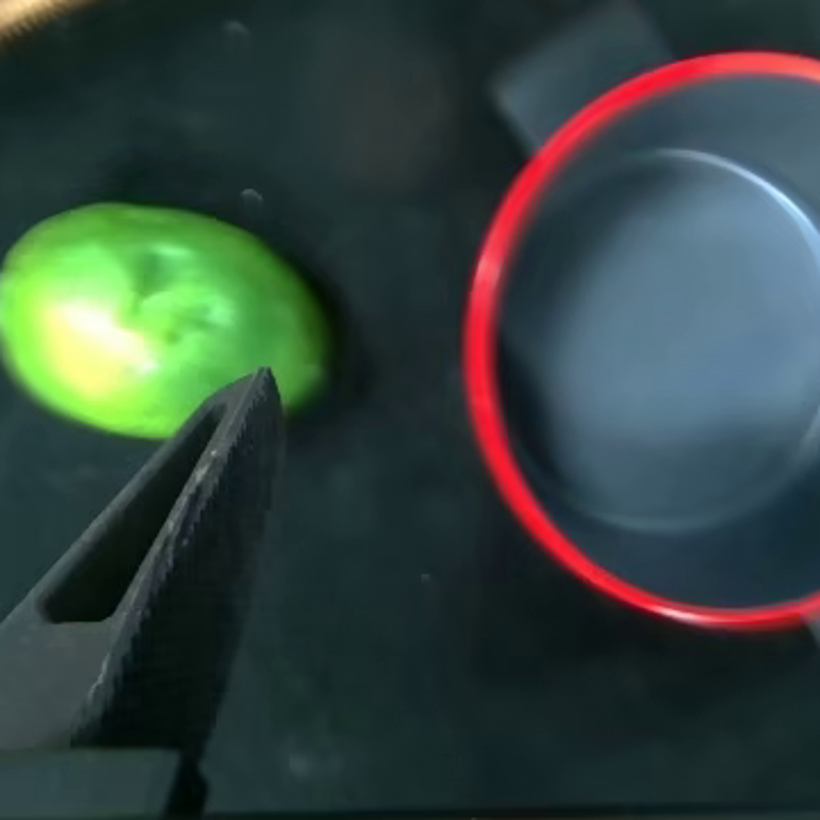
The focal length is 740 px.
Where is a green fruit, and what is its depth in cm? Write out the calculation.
Location: (140, 299)
Edge pixels: (142, 436), (169, 210)
Size in pixels = √((169 − 142)² + (436 − 210)²) = 228 px
Real size ≈ 5.9 cm
Distance = focal length × real size / size in pixels = 740 × 5.9 / 228 = 19.1 cm
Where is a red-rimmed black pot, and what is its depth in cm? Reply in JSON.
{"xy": [748, 219], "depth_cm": 25.2}
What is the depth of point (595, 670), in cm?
26.1
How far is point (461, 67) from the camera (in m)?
0.238
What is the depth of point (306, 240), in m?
0.238
